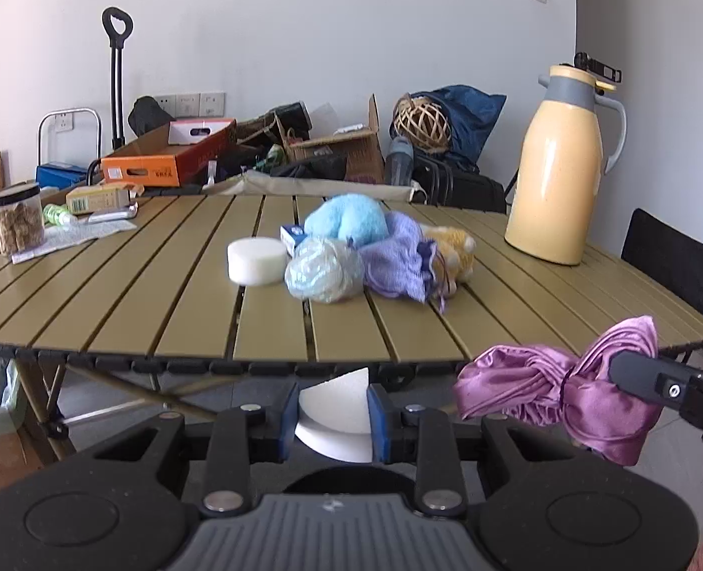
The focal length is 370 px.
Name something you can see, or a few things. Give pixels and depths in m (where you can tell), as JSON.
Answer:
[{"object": "clear jar", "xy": [19, 218]}, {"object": "white foam wedge", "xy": [337, 416], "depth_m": 0.127}, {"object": "lilac woven pouch", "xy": [400, 266], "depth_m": 0.341}, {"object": "yellow plush toy", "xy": [452, 256], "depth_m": 0.355}, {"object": "wicker ball", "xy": [422, 123], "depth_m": 1.113}, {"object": "thick white foam disc", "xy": [257, 261], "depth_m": 0.349}]

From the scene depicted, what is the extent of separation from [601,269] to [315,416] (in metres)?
0.617

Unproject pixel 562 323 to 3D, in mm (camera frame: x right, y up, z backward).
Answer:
(226, -38, -352)

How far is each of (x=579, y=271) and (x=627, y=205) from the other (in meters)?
2.200

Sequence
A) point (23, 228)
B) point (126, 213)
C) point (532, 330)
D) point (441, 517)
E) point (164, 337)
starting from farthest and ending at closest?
point (126, 213)
point (23, 228)
point (532, 330)
point (164, 337)
point (441, 517)

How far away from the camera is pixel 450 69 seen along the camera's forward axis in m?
1.185

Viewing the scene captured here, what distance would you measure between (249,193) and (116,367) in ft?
1.839

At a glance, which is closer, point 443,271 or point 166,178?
point 443,271

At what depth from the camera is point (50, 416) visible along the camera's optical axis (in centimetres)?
35.2

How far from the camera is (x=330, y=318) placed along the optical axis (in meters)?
0.316

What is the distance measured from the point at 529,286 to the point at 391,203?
391mm

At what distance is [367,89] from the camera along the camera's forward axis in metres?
1.180

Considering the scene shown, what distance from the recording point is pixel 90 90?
0.971m

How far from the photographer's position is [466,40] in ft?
3.743

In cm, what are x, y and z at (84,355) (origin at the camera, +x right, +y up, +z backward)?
(-20.3, -5.2, -22.8)

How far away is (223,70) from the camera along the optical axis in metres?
1.070

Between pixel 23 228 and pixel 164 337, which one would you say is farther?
pixel 23 228

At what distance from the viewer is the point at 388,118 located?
4.039 ft
